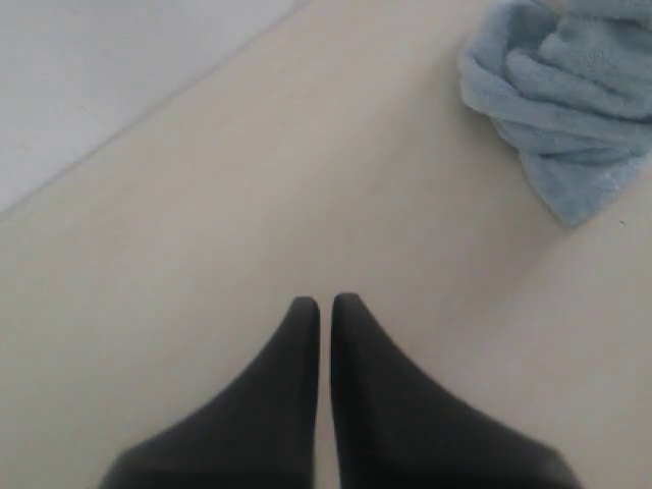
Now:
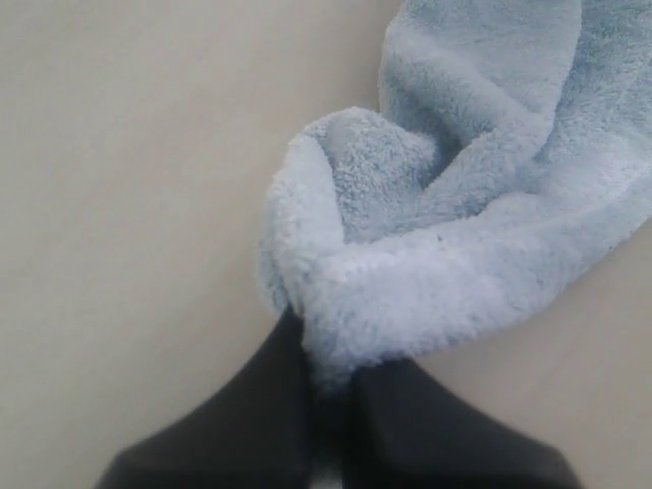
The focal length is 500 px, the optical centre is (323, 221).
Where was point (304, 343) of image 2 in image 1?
on the gripper
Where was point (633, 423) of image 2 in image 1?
out of view
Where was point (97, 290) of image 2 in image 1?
hidden
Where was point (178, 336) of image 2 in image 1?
hidden
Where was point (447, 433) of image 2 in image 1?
on the gripper
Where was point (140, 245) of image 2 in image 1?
hidden
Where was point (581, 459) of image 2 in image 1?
out of view
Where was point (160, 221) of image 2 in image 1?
hidden
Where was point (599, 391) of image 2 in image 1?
out of view
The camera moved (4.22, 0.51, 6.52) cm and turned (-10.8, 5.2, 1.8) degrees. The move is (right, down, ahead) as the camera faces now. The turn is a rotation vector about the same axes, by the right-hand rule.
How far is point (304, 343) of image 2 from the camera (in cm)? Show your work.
In image 1: it moves with the camera, so can't triangulate
Estimated depth ≈ 9.1 cm
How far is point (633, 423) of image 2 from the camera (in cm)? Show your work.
In image 1: out of view, so can't triangulate
Estimated depth ≈ 27.0 cm
